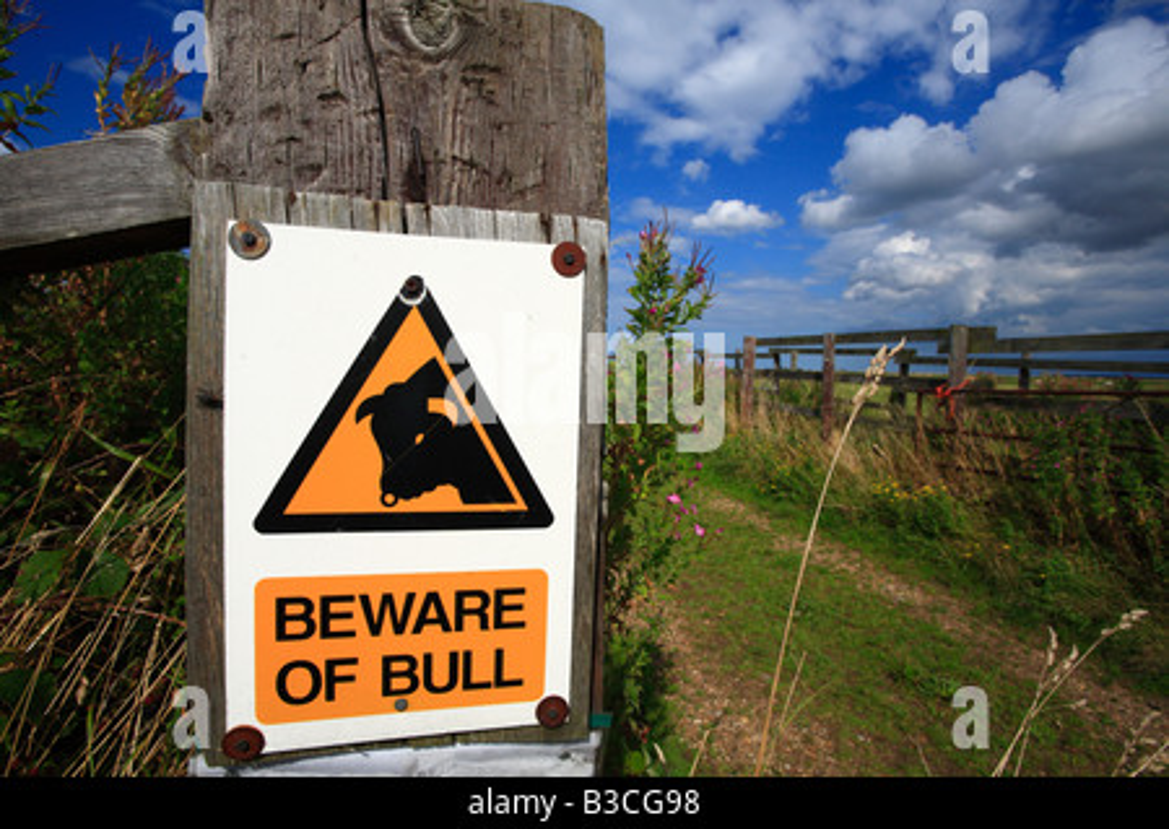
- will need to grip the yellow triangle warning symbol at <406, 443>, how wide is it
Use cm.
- 14.8 centimeters wide.
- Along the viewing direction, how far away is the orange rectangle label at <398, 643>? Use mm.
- About 366 millimeters.
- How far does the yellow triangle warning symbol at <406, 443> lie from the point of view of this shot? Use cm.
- Estimated at 36.5 centimeters.
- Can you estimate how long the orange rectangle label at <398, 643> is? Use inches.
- around 6.4 inches
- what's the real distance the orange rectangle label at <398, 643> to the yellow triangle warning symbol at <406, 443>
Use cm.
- 11.2 centimeters
